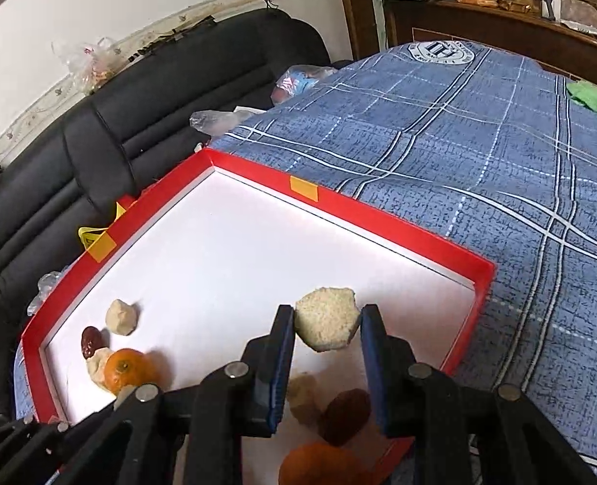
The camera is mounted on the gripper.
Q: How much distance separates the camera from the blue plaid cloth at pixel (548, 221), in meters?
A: Approximately 0.159 m.
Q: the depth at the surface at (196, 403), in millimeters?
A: 65 mm or so.
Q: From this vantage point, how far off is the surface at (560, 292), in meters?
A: Around 0.127 m.
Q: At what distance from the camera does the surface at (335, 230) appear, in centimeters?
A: Looks like 20.0 cm.
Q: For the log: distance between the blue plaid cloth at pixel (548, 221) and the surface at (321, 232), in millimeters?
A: Around 167 mm, point to point.
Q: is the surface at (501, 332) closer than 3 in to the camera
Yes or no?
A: No.
